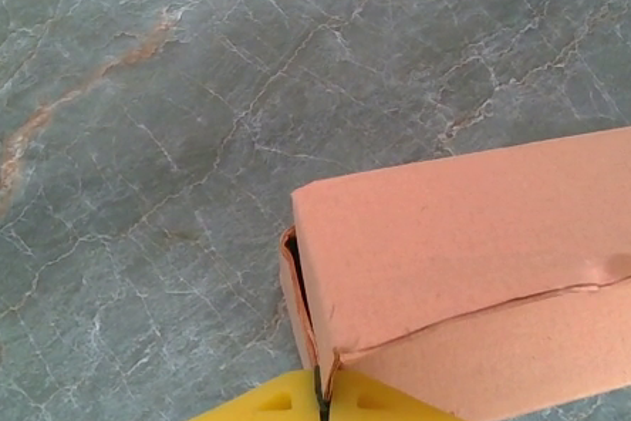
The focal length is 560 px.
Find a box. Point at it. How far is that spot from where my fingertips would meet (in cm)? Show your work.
Where the fingertips would meet: at (324, 403), depth ≈ 9.4 cm
Box: at (512, 280), depth ≈ 8.5 cm
Ahead = object depth - fingertip depth = 8.5 - 9.4 = -0.9 cm
Right of the fingertips ≈ 2.9 cm
Down from the fingertips ≈ -2.2 cm
Total distance = √(ahead² + right² + down²) = √((-0.9)² + 2.9² + (-2.2)²) = 3.7 cm
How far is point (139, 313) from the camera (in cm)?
18.9
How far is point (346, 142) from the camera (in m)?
0.21
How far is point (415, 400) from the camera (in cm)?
7.8
